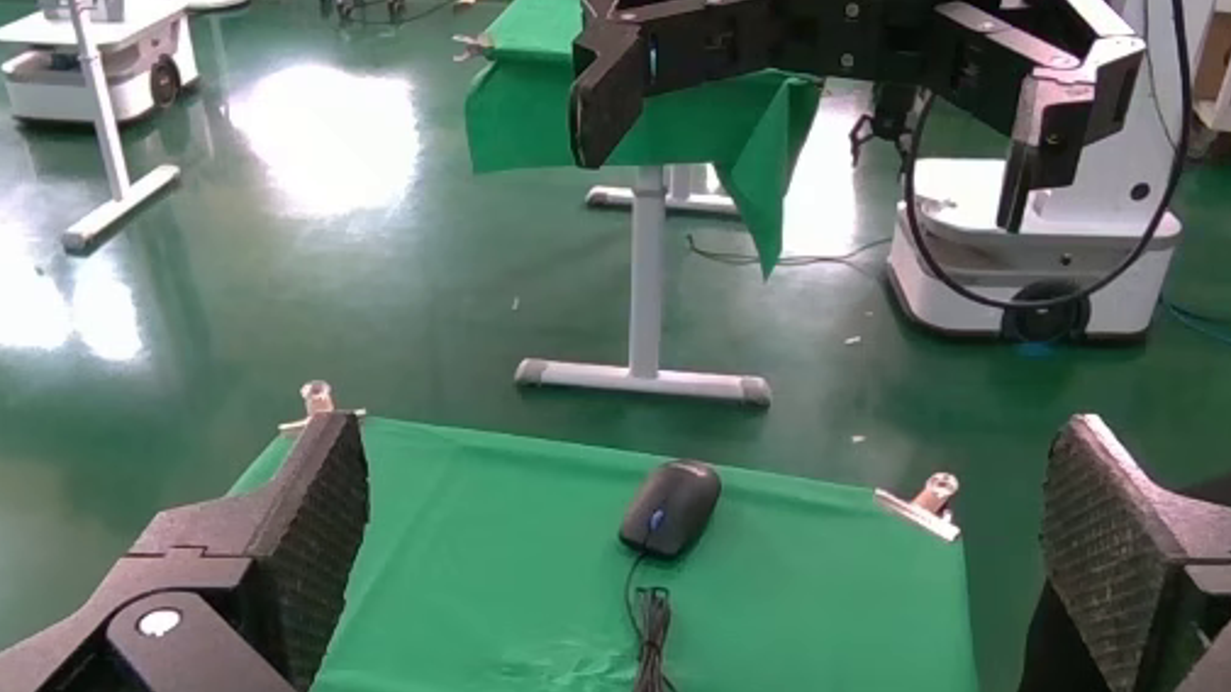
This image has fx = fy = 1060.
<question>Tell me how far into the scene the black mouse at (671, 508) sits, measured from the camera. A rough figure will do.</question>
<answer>82 cm.</answer>
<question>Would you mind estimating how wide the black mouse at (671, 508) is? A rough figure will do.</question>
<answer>6 cm</answer>
